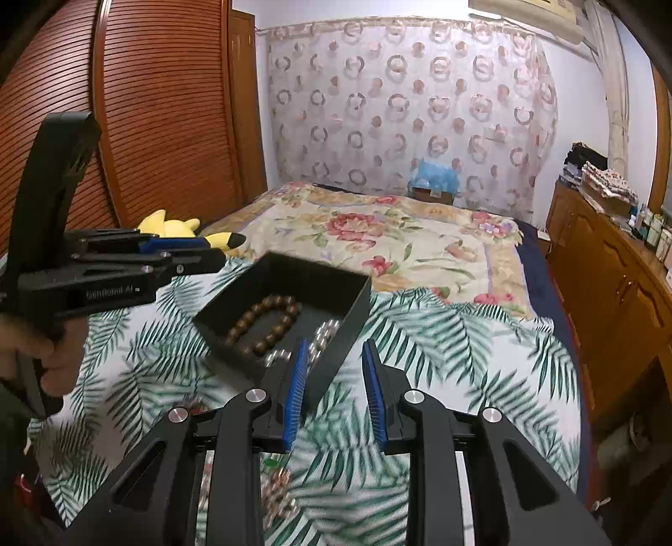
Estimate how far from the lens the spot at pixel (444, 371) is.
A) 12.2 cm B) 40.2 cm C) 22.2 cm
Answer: C)
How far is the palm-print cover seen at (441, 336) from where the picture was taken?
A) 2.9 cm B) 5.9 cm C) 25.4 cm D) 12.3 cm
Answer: C)
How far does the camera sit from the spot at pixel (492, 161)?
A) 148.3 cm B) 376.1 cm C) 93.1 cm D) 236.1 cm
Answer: A)
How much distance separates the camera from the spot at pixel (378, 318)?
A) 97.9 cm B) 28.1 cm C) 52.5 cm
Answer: B)
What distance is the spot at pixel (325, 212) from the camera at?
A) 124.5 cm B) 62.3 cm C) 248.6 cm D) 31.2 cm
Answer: A)
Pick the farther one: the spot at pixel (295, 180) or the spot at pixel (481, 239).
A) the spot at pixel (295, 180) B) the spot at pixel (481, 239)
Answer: A)
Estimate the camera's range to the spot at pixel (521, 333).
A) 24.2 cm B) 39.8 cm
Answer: A)
